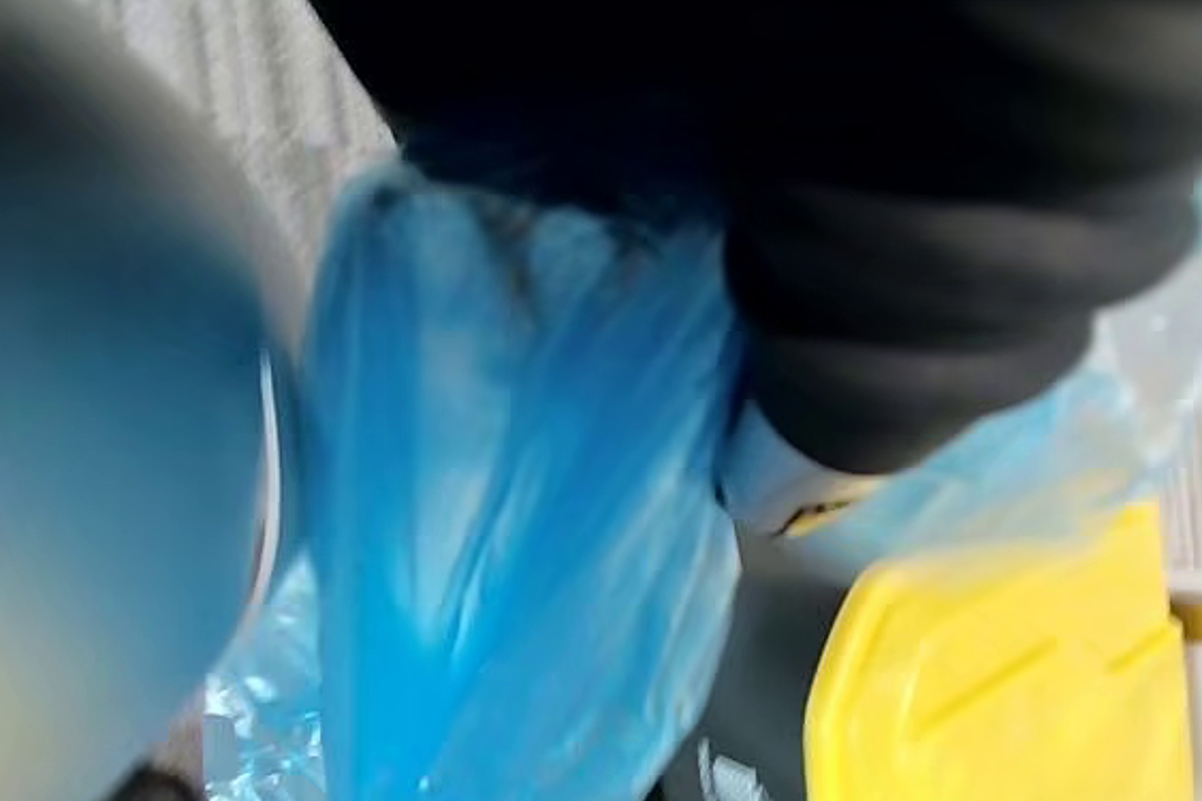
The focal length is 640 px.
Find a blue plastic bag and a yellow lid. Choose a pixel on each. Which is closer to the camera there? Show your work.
Blue plastic bag: pixel (522, 556), depth: about 11.5 cm
Yellow lid: pixel (1000, 755), depth: about 30.5 cm
Compare the depths: 11.5 < 30.5
Closer: blue plastic bag
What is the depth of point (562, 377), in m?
0.11
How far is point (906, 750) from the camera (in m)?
0.28
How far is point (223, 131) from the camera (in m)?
0.50
